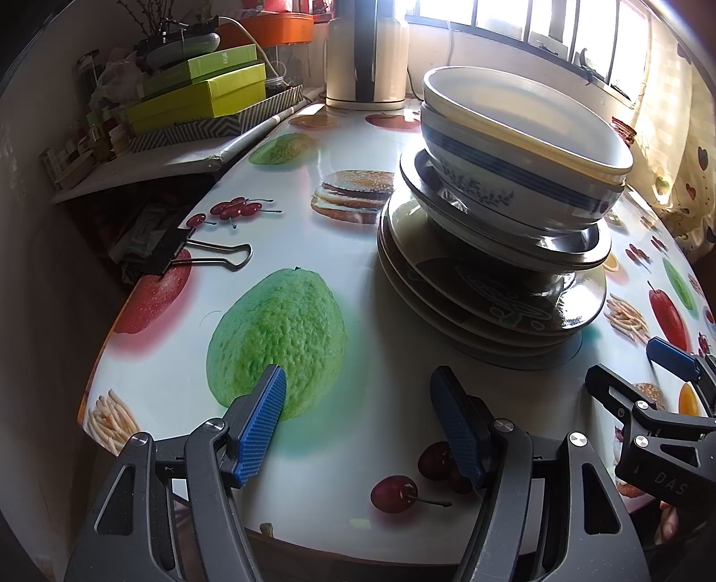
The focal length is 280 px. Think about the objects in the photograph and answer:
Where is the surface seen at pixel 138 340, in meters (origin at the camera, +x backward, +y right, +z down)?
(-0.131, -0.136, 0.025)

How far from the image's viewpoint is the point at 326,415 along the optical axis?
11.4cm

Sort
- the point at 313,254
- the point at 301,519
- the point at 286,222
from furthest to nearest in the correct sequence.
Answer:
1. the point at 286,222
2. the point at 313,254
3. the point at 301,519

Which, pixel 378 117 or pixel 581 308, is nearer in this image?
pixel 581 308

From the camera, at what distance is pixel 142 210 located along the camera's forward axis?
0.58 metres

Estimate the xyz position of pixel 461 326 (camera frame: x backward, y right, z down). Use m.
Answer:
(-0.115, 0.047, 0.011)

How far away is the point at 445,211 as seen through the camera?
102 mm

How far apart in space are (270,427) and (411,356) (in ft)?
0.24

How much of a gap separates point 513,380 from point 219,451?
5.26 inches

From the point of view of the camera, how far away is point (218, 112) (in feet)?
1.01

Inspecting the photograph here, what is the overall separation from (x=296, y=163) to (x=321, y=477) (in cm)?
26.2

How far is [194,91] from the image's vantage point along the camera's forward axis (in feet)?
0.88

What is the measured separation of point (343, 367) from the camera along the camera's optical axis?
0.13 meters

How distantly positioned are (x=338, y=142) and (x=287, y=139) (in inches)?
2.60

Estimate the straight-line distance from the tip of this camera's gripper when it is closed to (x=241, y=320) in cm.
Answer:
6.8

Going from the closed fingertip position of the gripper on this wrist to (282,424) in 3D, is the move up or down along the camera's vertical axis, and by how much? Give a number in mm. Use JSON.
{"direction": "down", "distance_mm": 20}

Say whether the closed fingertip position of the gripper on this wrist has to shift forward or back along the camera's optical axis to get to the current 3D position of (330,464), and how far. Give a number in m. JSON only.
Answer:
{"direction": "back", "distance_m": 0.030}

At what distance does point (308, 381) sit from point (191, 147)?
0.41m

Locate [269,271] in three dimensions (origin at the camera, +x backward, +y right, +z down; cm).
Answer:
(-16.3, -5.3, -1.8)

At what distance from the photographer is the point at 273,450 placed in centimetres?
10.3

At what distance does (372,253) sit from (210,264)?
0.361 ft

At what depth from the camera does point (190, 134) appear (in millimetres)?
329

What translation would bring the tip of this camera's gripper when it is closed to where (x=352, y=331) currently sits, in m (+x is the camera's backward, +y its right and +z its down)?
(-0.008, -0.001, -0.019)

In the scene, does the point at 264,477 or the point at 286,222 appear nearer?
the point at 264,477

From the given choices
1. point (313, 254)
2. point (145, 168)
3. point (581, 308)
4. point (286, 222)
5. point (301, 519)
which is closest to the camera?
point (301, 519)

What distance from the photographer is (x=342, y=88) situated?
1.159 ft
